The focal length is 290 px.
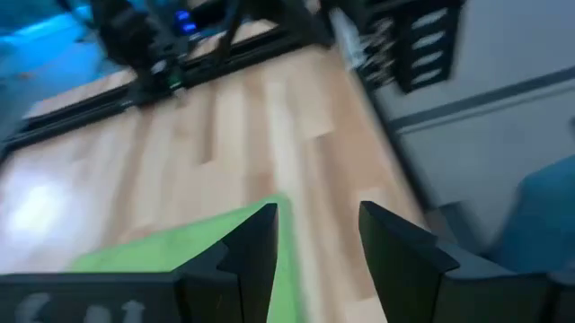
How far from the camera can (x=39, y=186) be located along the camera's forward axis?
51.4 centimetres

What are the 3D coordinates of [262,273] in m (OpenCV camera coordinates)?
(-0.007, 0.029, 0.077)

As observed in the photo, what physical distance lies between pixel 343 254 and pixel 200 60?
479 mm

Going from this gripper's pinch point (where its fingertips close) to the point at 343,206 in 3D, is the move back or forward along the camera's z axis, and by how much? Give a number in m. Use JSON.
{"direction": "forward", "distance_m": 0.203}

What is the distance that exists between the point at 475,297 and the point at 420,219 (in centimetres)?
25.2

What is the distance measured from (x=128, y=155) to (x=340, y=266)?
402mm

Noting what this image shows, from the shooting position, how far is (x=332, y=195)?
0.325 m

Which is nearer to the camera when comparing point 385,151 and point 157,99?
point 385,151

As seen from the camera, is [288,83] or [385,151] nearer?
[385,151]

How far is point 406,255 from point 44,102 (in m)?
0.927

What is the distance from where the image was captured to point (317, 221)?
12.28 inches

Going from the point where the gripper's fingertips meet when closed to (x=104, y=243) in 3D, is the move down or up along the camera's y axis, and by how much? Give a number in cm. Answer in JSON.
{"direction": "down", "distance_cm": 8.6}

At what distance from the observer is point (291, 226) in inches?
12.47

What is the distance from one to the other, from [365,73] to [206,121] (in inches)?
10.40

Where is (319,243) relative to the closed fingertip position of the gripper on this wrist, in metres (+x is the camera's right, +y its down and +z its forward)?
(0.020, 0.061, 0.186)

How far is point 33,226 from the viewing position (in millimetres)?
451

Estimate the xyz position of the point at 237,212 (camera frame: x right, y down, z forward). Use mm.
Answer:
(-63, 57, 349)

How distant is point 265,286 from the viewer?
8.2cm

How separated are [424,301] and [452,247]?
0.048 ft

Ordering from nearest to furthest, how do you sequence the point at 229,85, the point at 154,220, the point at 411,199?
the point at 411,199 → the point at 154,220 → the point at 229,85

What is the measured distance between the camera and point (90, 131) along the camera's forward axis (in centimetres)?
57.8

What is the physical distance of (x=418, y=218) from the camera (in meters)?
0.281

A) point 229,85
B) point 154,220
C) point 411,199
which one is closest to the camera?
point 411,199

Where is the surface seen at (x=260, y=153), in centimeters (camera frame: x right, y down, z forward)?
(-4.0, -1.5, 39.8)

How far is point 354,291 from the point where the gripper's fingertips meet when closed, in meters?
0.183

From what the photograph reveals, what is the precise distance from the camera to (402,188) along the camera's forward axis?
0.304m
